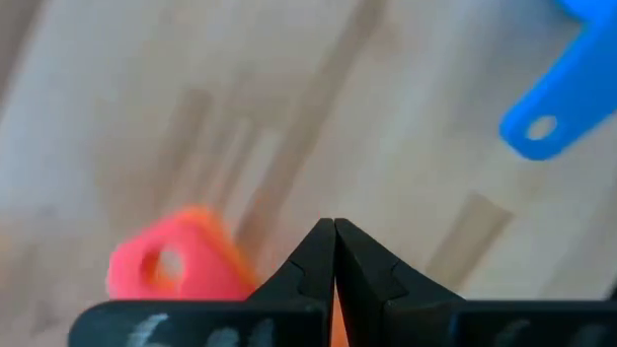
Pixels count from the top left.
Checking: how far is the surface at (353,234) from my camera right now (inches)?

3.6

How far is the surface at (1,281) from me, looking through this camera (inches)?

4.6

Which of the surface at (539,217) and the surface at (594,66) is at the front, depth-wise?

surface at (594,66)

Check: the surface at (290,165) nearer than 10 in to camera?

yes

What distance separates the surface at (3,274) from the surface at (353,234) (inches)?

5.0

